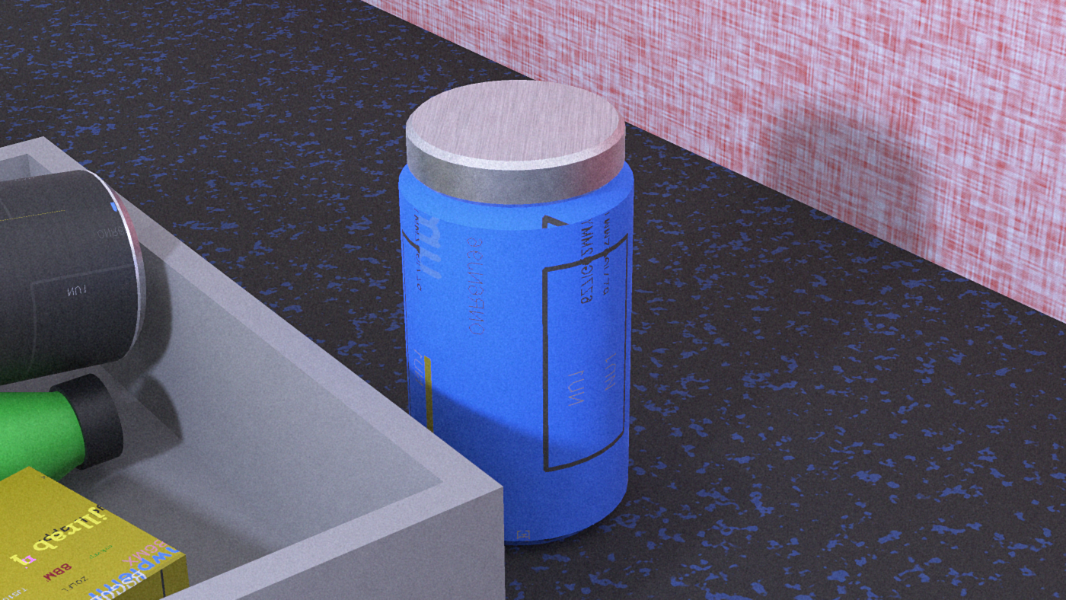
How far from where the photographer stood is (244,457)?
0.625m

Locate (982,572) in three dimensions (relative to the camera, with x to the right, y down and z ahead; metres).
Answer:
(0.143, 0.087, 0.601)

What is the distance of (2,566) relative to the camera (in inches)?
21.78

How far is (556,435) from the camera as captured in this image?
59.1 cm

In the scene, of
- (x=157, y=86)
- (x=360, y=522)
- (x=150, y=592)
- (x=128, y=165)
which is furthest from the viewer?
(x=157, y=86)

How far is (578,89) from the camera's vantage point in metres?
0.597

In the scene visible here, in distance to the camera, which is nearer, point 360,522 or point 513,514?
point 360,522

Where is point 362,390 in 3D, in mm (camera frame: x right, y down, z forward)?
(-50, 27, 557)

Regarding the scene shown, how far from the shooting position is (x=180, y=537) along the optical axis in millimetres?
616

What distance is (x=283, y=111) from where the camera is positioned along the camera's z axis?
93.8 cm

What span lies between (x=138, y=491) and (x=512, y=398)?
0.143 metres

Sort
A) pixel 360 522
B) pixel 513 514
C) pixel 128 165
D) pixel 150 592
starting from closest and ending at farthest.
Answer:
pixel 360 522
pixel 150 592
pixel 513 514
pixel 128 165

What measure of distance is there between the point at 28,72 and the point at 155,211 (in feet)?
0.634

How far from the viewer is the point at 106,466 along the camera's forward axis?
653mm

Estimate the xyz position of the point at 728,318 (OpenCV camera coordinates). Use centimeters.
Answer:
(7.7, 0.7, 74.8)

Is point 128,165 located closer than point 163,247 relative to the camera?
No

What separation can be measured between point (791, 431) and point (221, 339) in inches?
8.12

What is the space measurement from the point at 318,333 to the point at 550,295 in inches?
7.73

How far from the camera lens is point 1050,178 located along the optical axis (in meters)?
0.727

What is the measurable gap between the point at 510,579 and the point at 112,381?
19.1 centimetres

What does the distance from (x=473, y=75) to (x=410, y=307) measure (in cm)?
40.3

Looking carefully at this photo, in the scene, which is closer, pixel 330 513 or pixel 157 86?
pixel 330 513

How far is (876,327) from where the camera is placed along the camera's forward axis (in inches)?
29.19
